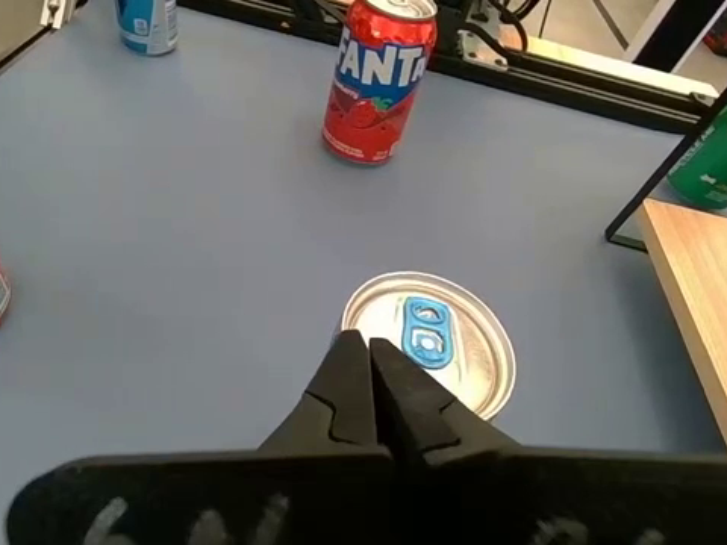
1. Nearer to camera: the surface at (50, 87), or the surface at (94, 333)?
surface at (94, 333)
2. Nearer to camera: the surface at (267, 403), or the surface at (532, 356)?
surface at (267, 403)
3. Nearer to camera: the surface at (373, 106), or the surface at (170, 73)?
surface at (373, 106)
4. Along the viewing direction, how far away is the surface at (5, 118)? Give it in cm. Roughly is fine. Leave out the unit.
35
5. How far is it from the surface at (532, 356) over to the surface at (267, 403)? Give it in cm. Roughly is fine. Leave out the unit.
17
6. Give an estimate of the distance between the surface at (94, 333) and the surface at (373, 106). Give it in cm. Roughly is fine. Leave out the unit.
25
